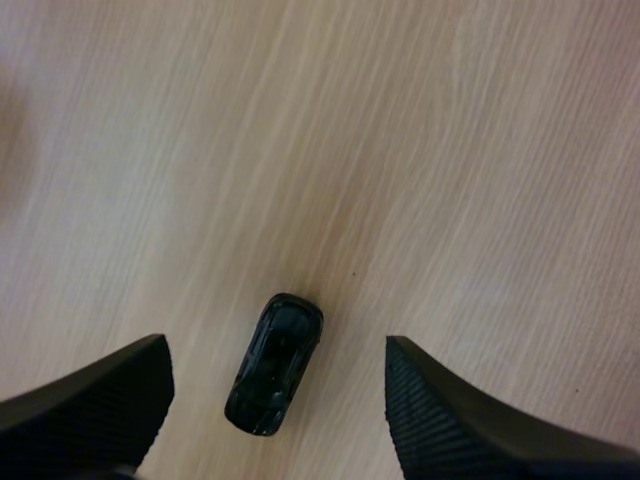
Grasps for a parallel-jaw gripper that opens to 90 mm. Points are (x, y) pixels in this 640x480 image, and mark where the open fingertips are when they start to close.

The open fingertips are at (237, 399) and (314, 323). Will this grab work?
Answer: No

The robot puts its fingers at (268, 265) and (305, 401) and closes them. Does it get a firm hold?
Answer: No

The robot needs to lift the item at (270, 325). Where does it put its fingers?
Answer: [[227, 336], [326, 379]]

